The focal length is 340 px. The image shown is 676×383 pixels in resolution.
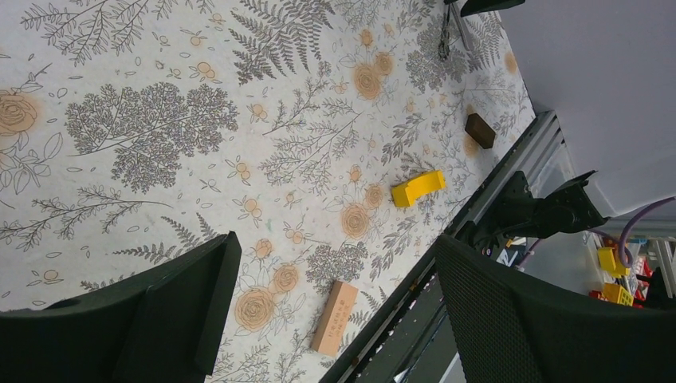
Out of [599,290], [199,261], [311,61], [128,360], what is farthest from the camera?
[599,290]

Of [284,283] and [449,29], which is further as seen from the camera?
[449,29]

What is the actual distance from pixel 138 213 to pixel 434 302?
38.1 centimetres

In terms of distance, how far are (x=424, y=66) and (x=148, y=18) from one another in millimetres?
350

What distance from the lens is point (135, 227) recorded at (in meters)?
0.27

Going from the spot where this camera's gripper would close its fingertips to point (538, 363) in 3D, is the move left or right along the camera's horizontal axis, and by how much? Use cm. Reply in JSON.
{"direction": "right", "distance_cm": 4.4}

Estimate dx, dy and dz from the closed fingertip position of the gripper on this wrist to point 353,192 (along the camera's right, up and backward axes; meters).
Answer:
(0.018, 0.022, -0.254)

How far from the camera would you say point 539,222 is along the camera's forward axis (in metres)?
0.49

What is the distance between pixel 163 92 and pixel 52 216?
4.95 inches

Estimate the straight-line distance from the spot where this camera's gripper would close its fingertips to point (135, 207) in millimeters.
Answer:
204

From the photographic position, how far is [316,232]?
1.218ft

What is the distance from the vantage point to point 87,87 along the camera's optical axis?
0.848ft

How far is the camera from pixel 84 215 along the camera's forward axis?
0.832 ft

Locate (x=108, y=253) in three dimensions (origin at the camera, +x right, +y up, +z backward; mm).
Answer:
(-178, -45, -261)

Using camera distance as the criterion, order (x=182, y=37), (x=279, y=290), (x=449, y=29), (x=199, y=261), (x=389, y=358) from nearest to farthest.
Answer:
(x=199, y=261)
(x=182, y=37)
(x=279, y=290)
(x=389, y=358)
(x=449, y=29)

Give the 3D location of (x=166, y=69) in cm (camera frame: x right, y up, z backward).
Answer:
(-14.9, 10.8, -29.2)

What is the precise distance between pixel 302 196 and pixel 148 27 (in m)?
0.20

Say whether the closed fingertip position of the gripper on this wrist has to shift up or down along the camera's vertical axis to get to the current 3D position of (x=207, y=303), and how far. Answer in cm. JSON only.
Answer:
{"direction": "down", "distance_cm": 1.7}

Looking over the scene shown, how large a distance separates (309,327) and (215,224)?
14.8 cm

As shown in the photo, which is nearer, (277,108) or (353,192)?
(277,108)

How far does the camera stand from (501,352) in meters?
0.09

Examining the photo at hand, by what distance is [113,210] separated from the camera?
0.26 metres

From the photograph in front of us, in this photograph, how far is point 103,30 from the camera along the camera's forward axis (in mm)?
266

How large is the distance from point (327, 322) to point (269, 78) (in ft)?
0.85

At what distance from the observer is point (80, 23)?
0.848 feet

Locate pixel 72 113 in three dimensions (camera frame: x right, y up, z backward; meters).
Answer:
(-0.199, 0.061, -0.252)

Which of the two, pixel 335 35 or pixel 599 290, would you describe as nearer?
pixel 335 35
